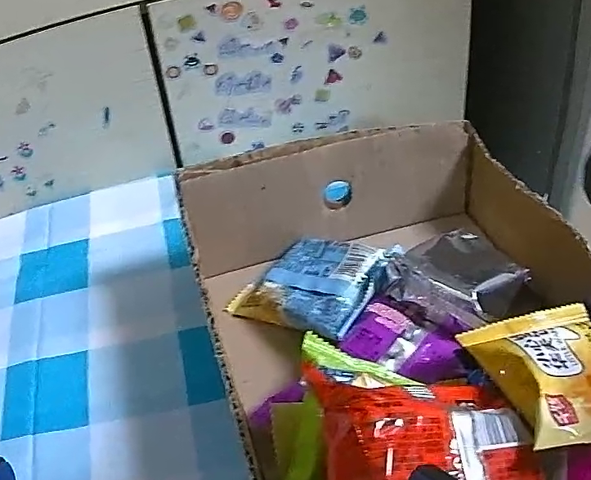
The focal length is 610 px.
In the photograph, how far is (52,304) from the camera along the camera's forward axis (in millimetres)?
373

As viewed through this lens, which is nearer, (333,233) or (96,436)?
(96,436)

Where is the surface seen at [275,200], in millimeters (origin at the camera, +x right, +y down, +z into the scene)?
(-11, -23, 354)

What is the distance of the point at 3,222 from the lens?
450 mm

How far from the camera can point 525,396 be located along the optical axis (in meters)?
0.213

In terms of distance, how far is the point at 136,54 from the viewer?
0.416 metres

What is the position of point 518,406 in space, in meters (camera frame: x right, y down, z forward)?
(0.087, 0.061, 0.215)

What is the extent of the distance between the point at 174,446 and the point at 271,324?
86mm

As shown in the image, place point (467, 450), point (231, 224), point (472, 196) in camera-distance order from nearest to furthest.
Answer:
point (467, 450) → point (231, 224) → point (472, 196)

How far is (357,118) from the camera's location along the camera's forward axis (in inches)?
20.01

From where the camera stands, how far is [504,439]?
0.651ft

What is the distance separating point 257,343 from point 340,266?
0.200ft

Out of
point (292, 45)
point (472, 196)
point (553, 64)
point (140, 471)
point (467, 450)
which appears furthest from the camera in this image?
point (553, 64)

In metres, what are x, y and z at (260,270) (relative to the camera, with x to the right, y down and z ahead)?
(-0.021, 0.018, 0.367)

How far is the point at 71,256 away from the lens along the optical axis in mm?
409

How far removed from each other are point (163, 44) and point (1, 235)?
0.195 metres

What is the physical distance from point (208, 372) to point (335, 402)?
0.489ft

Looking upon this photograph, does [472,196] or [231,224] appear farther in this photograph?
[472,196]

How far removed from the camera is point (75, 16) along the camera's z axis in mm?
383

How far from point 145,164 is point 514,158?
0.372 m

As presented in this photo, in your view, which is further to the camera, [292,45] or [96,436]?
[292,45]

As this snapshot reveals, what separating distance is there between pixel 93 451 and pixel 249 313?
11.3cm

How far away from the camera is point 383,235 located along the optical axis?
38.8 cm
